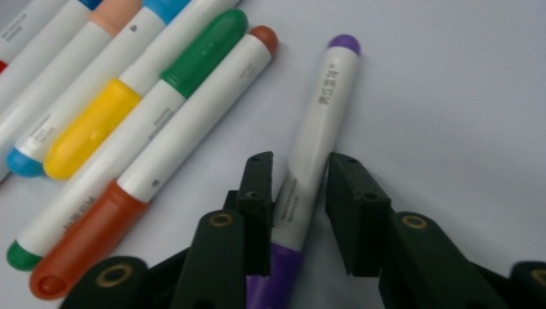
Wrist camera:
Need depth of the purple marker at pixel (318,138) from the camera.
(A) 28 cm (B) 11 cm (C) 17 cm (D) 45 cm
(B) 11 cm

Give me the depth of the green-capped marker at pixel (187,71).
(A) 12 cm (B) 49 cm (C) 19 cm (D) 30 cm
(A) 12 cm

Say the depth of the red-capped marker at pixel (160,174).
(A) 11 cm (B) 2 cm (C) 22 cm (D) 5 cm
(A) 11 cm

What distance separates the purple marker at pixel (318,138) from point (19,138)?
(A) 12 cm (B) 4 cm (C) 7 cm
(A) 12 cm

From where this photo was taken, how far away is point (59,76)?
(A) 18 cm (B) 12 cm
(B) 12 cm

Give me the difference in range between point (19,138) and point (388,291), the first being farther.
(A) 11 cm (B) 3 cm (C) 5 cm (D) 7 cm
(C) 5 cm

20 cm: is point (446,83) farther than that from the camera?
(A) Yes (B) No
(B) No

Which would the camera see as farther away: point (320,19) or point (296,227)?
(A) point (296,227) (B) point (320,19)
(B) point (320,19)

